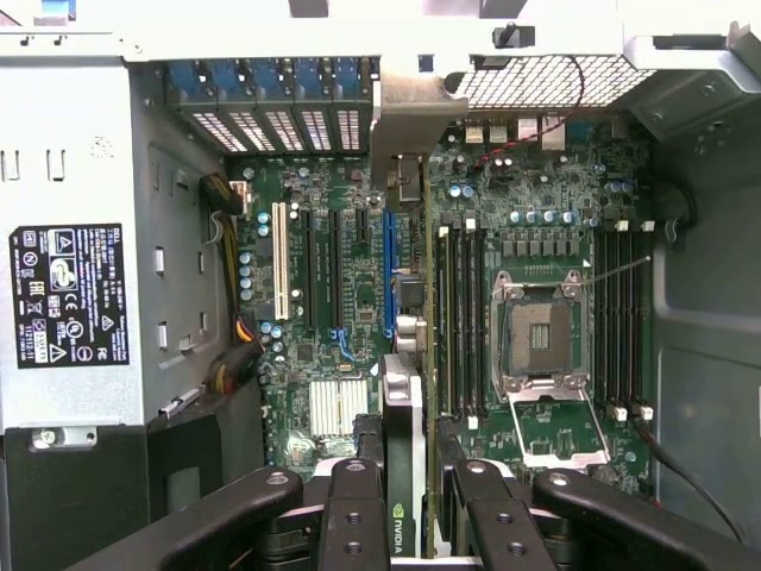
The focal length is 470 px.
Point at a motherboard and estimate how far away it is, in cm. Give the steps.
Position in the image: (538, 270)
Opposite edges: (241, 306), (648, 306)
Size in pixels = 648 - 241 = 407 px
True size: about 31.5 cm
Distance from the camera = focal length * true size / size in pixels = 470 * 31.5 / 407 = 36.4 cm
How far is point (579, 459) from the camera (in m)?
0.319
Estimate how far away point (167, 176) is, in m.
0.248
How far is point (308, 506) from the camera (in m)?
0.098
